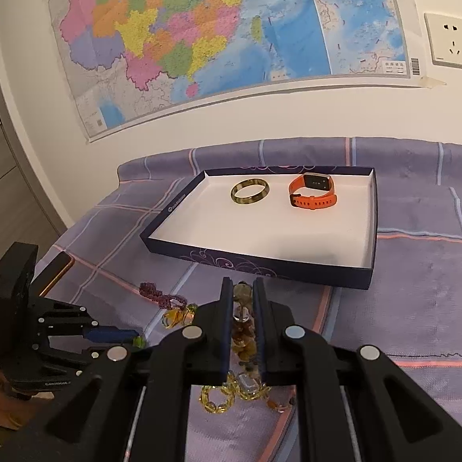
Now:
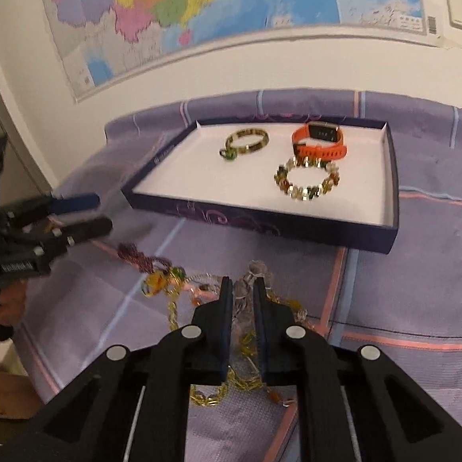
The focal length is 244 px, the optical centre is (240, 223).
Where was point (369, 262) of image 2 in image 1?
[350, 297]
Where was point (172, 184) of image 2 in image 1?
[185, 232]
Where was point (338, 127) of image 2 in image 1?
[330, 176]
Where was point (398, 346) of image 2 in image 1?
hidden
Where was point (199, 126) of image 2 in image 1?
[207, 176]
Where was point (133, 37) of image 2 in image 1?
[143, 86]
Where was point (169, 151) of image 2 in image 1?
[181, 200]
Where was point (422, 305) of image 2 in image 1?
[395, 330]
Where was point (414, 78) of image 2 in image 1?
[400, 121]
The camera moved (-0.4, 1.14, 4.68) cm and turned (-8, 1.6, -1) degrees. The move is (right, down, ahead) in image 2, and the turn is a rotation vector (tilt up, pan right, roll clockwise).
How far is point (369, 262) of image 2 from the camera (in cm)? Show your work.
Same point in image 1: (350, 297)
Lens distortion: too large to triangulate
Estimated depth ≈ 16.9 cm
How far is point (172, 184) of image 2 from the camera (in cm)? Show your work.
Same point in image 1: (185, 232)
Lens distortion: small
With the camera's turn undone = (185, 232) rotated by (8, -1.6, 1) degrees = (178, 197)
Disparity in y = 197 - 184 = 13 px
Pixels from centre = 197 - 223 = -26 px
Depth = (focal length * move down - pixels from centre * move ahead) / disparity = (244 * 1.14 - (-26) * 4.68) / 13 = (278.16 - (-121.68)) / 13 = 399.84 / 13 = 30.8 cm
